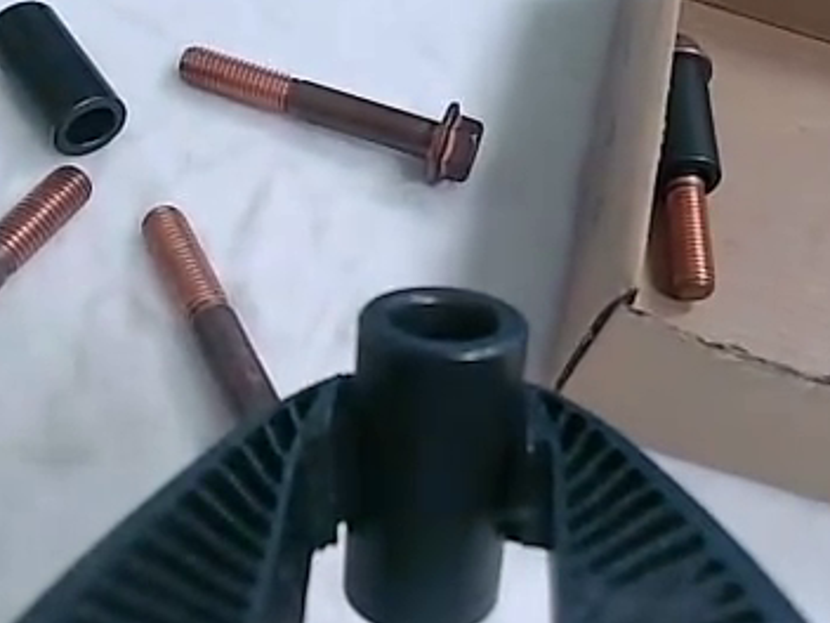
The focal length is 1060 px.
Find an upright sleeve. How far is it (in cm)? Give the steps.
Location: (437, 496)
Endpoints: (353, 452), (517, 471)
Size in pixels = sqrt((517 - 353)^2 + (471 - 452)^2) = 165 px
True size ≈ 1.9 cm
Depth = focal length * true size / size in pixels = 1060 * 1.9 / 165 = 12.2 cm
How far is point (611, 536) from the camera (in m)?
0.102
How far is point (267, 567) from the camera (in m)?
0.097
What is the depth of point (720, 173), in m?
0.261
